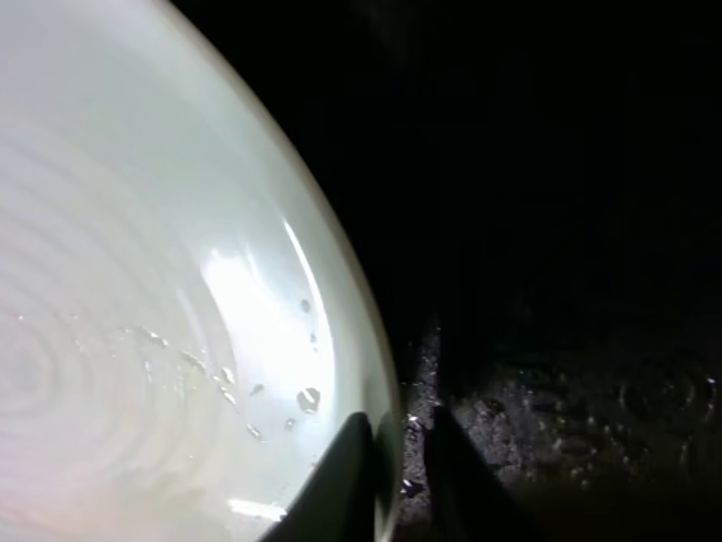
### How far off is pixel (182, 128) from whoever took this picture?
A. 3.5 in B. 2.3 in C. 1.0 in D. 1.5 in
A.

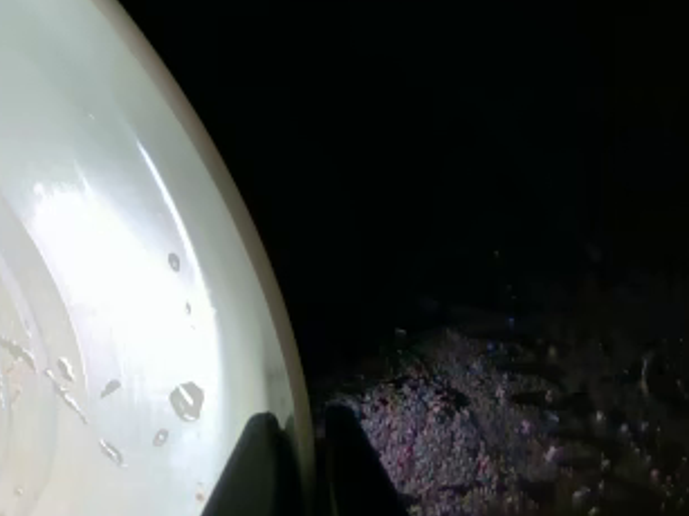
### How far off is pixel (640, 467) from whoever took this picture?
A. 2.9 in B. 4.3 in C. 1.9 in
B.

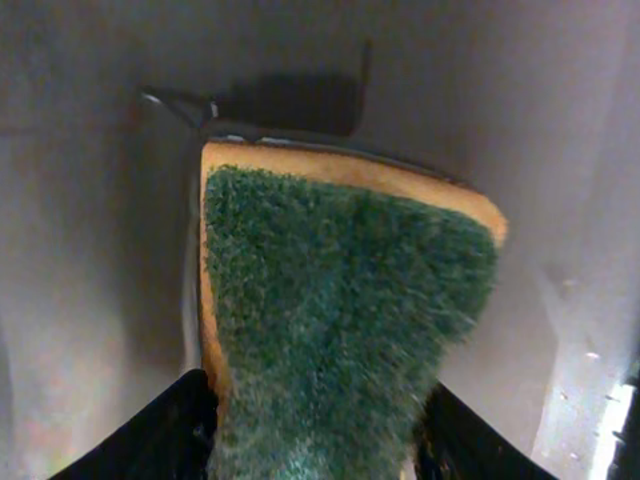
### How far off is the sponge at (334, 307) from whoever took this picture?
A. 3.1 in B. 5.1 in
A.

